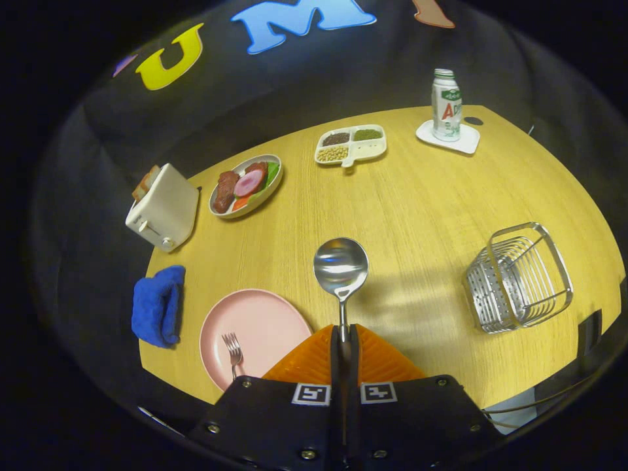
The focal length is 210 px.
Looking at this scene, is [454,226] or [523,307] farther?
[454,226]

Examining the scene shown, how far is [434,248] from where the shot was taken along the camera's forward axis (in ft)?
0.763

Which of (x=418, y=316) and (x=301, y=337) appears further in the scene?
(x=301, y=337)

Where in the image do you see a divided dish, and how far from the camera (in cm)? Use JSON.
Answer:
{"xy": [350, 143], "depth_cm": 41.7}

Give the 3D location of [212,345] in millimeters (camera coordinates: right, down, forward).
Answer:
(-157, 178, 249)

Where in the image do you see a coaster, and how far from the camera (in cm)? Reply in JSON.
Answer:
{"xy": [469, 141], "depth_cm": 31.5}

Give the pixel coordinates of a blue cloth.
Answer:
(158, 305)

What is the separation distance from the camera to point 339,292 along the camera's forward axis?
13.7 centimetres

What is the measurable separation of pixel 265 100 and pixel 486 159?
0.578m

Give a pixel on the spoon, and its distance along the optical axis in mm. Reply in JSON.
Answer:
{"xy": [342, 268], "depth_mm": 142}

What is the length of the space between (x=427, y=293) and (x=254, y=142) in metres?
0.666

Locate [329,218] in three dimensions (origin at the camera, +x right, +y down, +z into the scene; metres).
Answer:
(0.023, -0.031, 0.331)

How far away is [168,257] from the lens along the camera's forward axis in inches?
17.94

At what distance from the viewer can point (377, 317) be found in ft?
0.690

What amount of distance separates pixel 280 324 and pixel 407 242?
199mm

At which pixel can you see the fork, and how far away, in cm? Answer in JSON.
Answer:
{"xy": [233, 350], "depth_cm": 24.1}

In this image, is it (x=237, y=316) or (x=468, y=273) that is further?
(x=237, y=316)

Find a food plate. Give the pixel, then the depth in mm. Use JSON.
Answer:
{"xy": [245, 186], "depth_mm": 432}

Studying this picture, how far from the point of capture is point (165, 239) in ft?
1.343

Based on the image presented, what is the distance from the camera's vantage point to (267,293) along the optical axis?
25.6 cm

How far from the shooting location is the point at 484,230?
214 millimetres

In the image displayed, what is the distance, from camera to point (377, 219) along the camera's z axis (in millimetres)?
295

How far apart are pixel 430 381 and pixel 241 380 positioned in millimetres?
77
